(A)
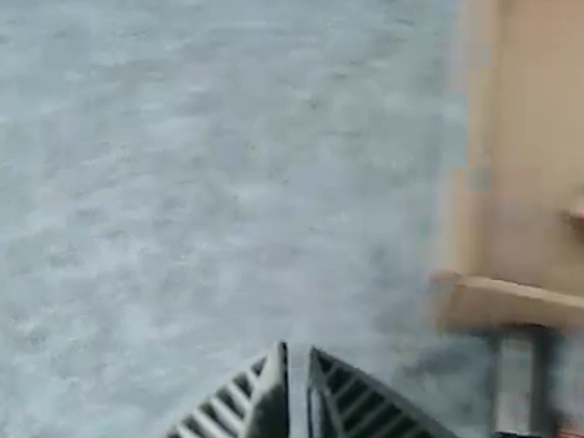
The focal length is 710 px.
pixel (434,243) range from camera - 0.245 m
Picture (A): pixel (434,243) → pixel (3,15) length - 0.229 m
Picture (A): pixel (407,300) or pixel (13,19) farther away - pixel (13,19)
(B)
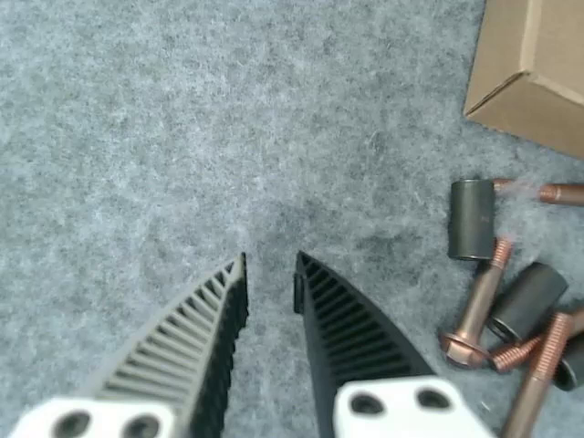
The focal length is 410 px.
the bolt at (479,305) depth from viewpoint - 0.173 m
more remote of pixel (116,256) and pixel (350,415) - pixel (116,256)
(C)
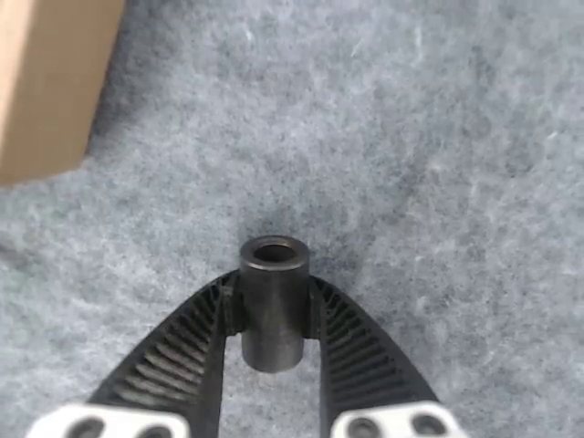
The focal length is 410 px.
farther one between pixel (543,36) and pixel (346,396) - pixel (543,36)
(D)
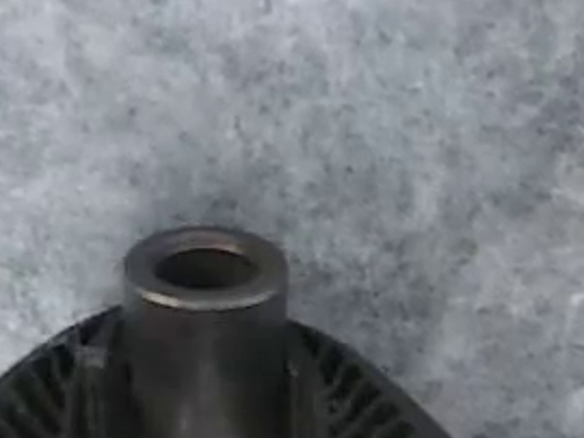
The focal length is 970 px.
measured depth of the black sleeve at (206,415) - 0.109 m
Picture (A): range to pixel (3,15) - 0.346 m
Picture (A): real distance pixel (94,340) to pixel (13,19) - 0.170 m
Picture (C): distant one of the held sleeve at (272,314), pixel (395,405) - the held sleeve at (272,314)
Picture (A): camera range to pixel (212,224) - 0.266 m
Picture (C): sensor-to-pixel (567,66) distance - 0.118 m
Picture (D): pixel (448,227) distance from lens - 0.127 m
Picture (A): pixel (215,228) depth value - 0.265 m
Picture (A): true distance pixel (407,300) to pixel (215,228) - 0.077 m
